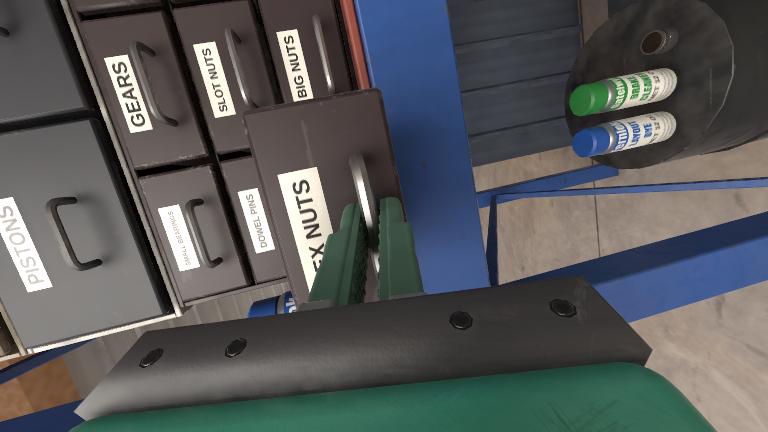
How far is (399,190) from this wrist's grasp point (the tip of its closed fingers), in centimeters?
2.3

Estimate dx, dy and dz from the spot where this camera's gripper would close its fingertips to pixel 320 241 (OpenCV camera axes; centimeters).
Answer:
(-3.2, 1.5, 0.6)

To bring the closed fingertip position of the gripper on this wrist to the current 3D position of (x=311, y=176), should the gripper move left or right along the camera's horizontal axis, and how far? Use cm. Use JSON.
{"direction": "left", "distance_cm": 3.6}

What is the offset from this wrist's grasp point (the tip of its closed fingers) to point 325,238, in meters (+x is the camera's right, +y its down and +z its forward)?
(-0.029, 0.014, 0.006)

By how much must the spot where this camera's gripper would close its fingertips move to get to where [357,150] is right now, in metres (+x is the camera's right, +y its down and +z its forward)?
(-0.010, -0.037, 0.003)

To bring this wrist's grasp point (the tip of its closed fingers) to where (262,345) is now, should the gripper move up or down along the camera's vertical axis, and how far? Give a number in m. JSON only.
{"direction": "down", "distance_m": 0.029}

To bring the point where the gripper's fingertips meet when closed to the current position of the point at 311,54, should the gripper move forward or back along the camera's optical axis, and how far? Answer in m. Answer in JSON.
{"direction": "forward", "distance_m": 0.146}

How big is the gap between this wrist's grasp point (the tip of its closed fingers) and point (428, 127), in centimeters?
19.5

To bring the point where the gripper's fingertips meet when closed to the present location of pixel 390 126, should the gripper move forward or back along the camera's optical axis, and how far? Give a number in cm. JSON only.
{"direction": "forward", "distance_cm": 15.1}

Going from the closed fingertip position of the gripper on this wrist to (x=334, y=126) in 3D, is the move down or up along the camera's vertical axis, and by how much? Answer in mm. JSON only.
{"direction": "up", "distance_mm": 50}

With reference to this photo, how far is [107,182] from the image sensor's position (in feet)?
0.943

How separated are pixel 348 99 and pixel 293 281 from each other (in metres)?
0.110

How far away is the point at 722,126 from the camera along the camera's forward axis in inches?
21.33

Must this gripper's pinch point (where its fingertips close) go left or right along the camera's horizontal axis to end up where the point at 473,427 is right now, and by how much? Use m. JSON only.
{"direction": "right", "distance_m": 0.018}

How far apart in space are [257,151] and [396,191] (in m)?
0.081

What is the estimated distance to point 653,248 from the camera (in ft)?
1.437

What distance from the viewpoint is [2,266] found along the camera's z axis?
28.5cm

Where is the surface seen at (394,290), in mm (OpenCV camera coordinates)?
(3, 23, 85)

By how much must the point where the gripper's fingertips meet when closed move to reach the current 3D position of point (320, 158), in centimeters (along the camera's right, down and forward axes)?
(-3.1, -3.2, 0.0)

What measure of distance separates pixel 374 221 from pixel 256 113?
8.7 cm
